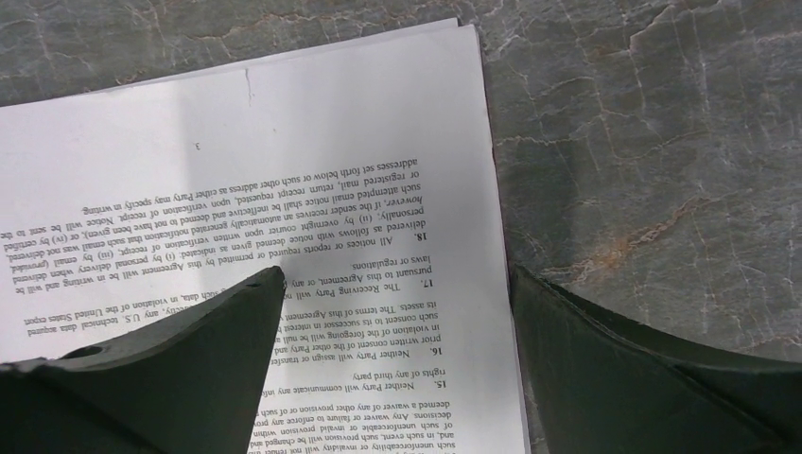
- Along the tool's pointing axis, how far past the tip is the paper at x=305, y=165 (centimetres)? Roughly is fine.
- Roughly 3 centimetres ahead of the tips.
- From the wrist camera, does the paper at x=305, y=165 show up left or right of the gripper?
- The paper at x=305, y=165? left.
